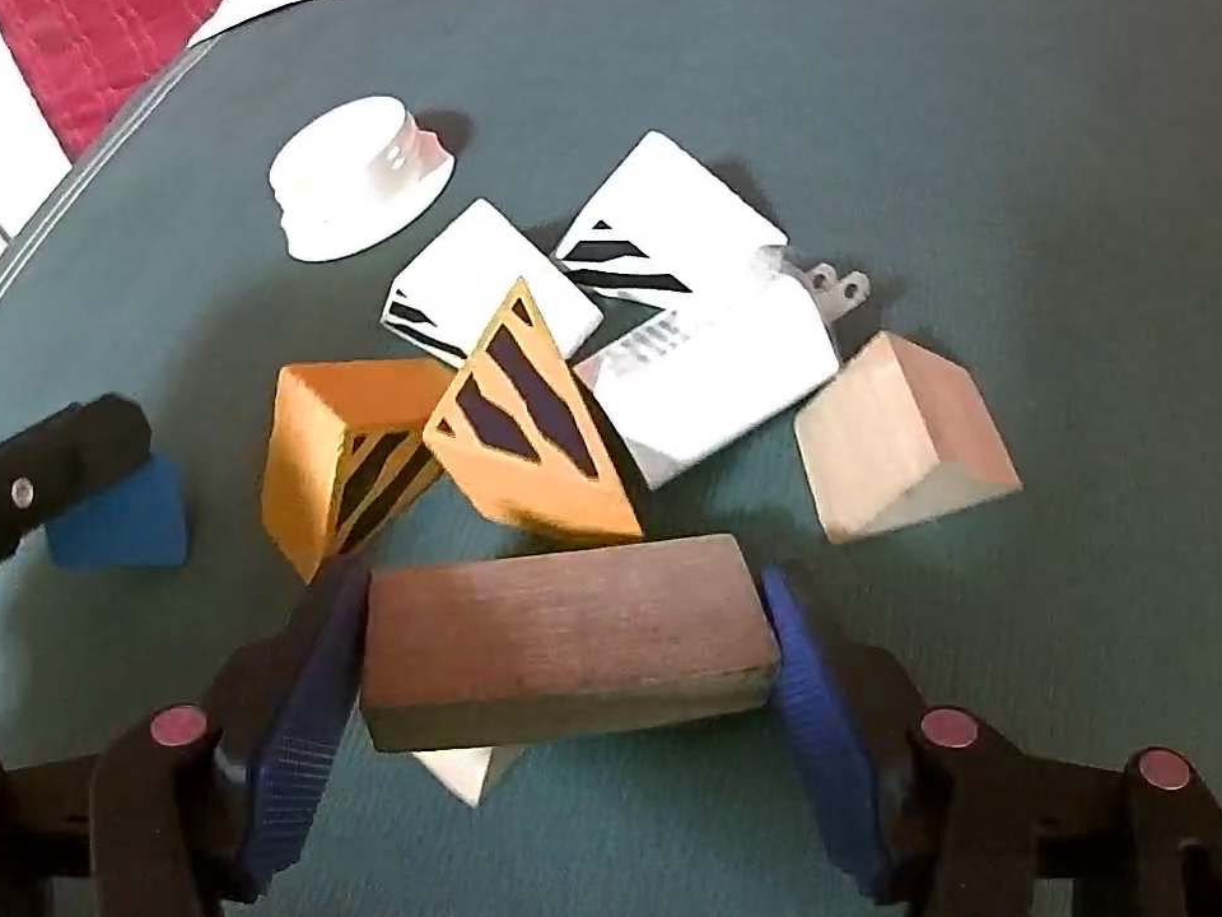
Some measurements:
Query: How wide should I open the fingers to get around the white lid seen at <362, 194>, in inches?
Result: 2.2 inches.
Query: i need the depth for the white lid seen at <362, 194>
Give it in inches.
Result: 9.1 inches.
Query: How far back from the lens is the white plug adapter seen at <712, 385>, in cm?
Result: 14.1 centimeters.
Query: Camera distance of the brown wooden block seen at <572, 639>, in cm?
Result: 10.6 centimeters.
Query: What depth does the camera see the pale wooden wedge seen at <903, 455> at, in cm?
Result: 12.3 centimeters.
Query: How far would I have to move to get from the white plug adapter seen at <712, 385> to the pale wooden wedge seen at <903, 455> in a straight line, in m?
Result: 0.037 meters.
